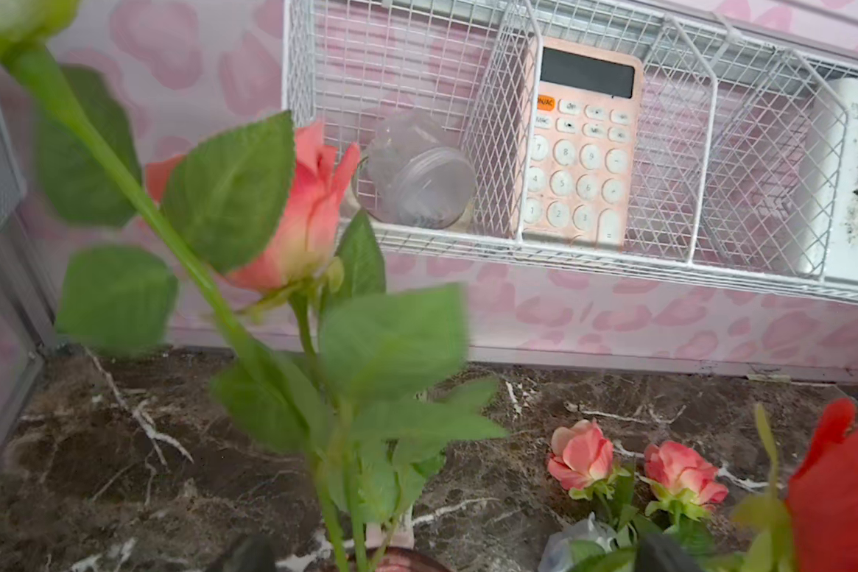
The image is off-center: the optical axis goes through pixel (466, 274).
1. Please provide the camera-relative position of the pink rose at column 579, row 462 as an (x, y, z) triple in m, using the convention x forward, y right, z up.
[0.497, 0.127, -0.173]
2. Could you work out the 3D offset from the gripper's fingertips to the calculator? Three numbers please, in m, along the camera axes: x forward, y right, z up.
[0.226, 0.082, 0.134]
